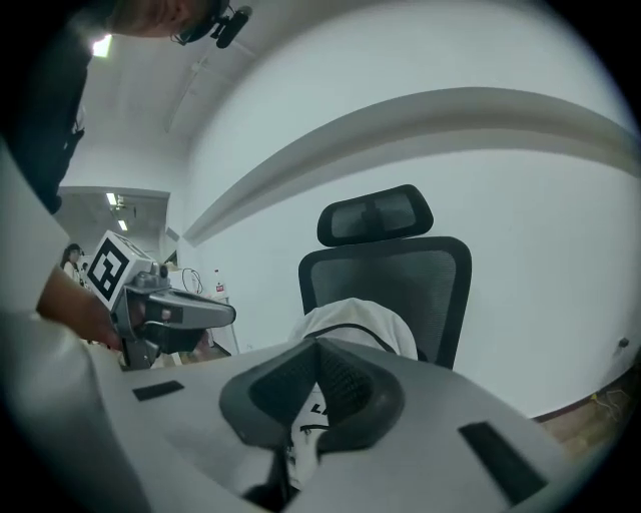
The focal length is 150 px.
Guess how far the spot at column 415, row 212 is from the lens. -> 37 centimeters.
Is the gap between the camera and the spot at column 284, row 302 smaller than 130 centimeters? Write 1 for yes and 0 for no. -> 1
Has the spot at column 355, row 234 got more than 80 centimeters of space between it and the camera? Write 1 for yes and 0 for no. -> 0
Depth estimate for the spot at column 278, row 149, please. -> 53 centimeters.
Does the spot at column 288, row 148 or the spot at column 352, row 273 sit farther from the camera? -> The spot at column 288, row 148.
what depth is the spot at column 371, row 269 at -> 43 centimeters.
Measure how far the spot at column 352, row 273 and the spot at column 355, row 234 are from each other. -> 12 centimeters.
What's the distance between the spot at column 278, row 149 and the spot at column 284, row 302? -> 71 centimeters.
